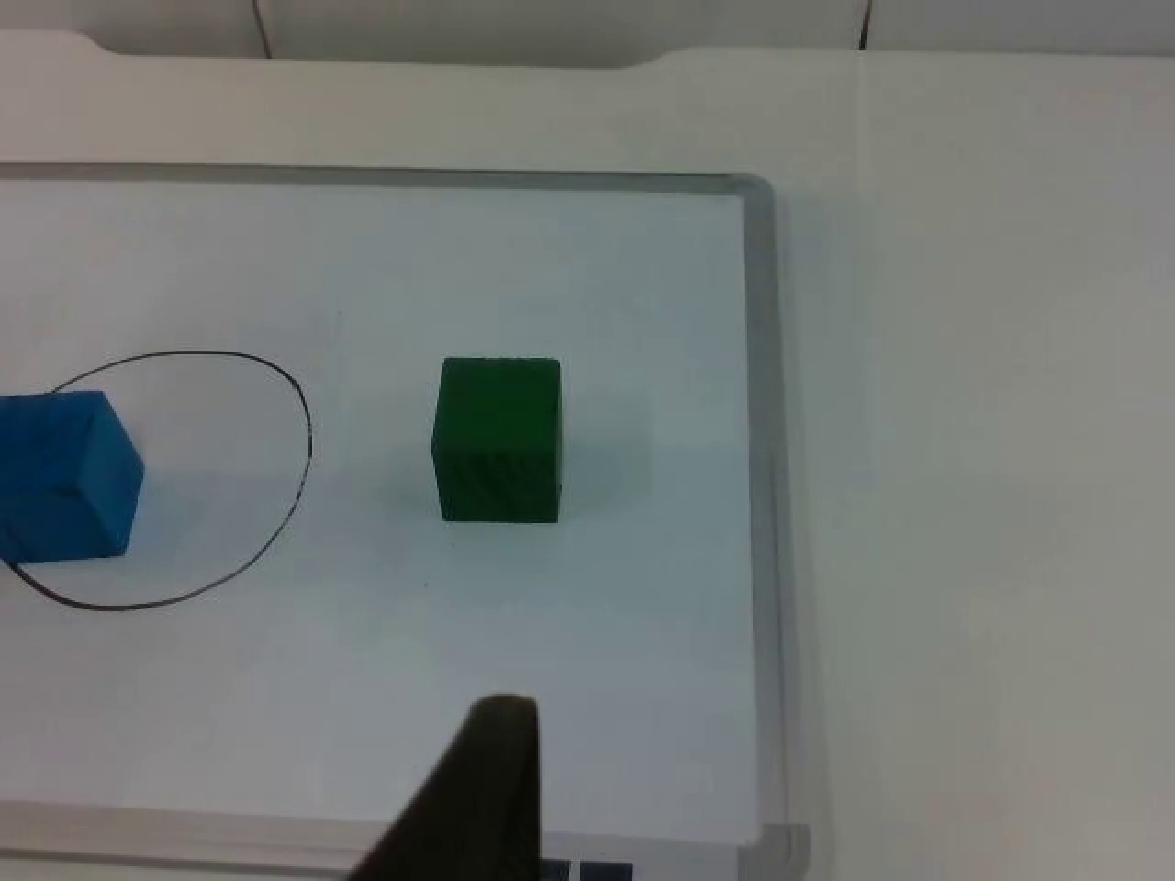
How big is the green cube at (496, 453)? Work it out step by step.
Actual size ≈ 6.7 cm
Edges: (496, 358), (496, 520)
Apparent size = 520 - 358 = 162 px
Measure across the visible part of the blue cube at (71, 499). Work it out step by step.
Actual size ≈ 6.7 cm
Edges: (71, 393), (71, 558)
Apparent size = 558 - 393 = 165 px
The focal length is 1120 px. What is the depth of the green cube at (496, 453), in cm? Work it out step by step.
Distance = focal length × actual size / apparent size = 1120 × 6.7 / 162 = 46.3 cm
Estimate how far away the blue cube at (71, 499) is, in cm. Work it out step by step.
Distance = focal length × actual size / apparent size = 1120 × 6.7 / 165 = 45.5 cm
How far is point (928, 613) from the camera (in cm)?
44.0
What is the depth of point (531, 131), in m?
0.67
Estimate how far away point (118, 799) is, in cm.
40.2
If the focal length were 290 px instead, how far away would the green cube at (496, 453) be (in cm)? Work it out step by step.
Distance = focal length × actual size / apparent size = 290 × 6.7 / 162 = 12.0 cm
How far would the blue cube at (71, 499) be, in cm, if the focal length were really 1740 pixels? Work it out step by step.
Distance = focal length × actual size / apparent size = 1740 × 6.7 / 165 = 70.7 cm
